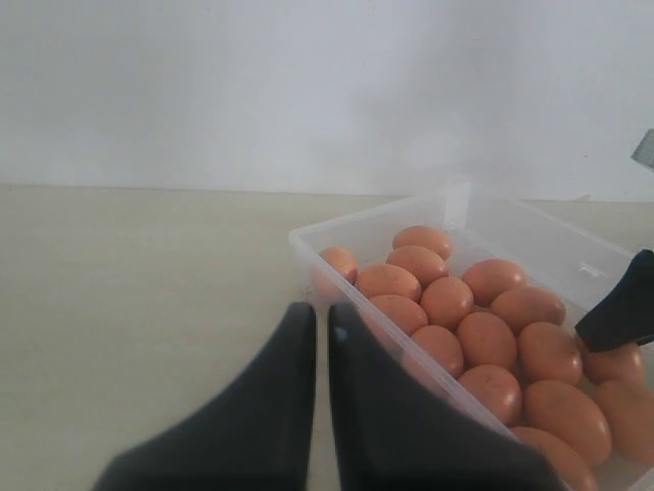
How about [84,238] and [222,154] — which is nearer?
[84,238]

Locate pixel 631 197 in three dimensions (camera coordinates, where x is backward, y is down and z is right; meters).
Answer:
(-0.696, -0.034, 0.419)

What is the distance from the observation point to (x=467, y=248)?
54.4 cm

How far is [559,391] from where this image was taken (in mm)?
318

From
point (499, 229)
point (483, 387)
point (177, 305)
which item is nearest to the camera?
point (483, 387)

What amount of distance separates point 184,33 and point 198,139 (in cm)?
13.1

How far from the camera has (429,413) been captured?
6.9cm

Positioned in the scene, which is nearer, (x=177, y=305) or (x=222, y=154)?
(x=177, y=305)

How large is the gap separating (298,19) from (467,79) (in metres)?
0.21

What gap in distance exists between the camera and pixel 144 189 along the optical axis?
0.69m

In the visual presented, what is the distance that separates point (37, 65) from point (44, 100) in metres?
0.04

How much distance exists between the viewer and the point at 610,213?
0.67 m

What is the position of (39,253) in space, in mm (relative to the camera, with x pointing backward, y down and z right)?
(-534, 32, -300)

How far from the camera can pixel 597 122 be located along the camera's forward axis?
640mm

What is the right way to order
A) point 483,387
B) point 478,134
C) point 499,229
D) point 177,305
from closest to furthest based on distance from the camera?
point 483,387 < point 177,305 < point 499,229 < point 478,134

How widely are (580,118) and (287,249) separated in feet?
1.33

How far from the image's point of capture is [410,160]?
66.3cm

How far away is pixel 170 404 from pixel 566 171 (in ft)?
1.87

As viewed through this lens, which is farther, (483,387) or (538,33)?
(538,33)

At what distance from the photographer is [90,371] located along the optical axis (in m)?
0.38

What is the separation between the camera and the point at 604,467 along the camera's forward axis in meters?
0.31

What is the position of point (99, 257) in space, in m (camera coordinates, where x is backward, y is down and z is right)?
(-0.531, 0.036, -0.236)

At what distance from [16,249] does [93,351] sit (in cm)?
20.9
